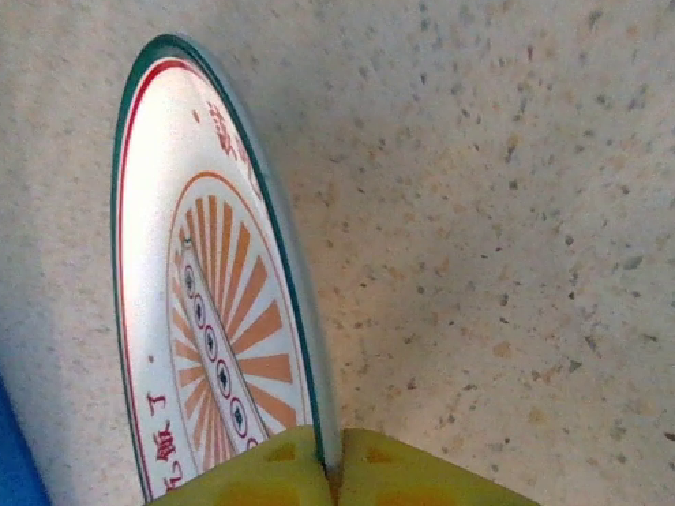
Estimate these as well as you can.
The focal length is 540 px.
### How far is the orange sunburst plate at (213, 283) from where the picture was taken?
0.157 m

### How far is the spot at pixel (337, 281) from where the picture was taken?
0.166 m

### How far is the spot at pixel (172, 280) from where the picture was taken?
0.186 m

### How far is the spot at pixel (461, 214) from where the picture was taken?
0.141 m

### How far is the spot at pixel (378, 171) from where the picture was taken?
0.157 m

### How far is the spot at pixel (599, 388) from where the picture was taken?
0.120 m

